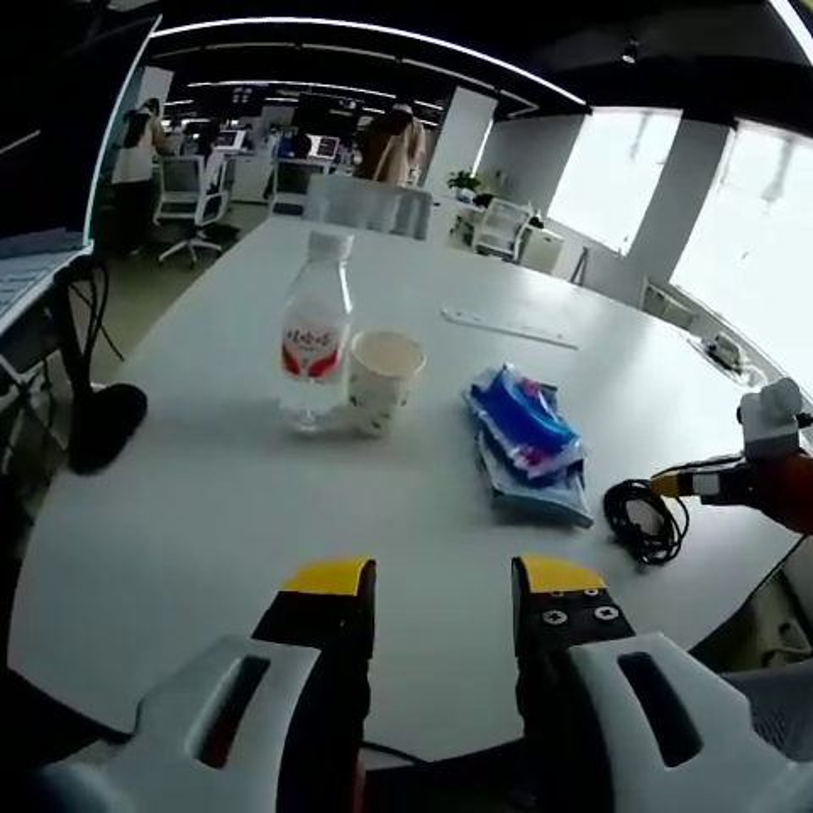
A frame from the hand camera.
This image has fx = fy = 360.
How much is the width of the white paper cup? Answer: 5.3 centimetres
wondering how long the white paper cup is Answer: 9.4 centimetres
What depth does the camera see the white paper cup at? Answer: 34.0 centimetres
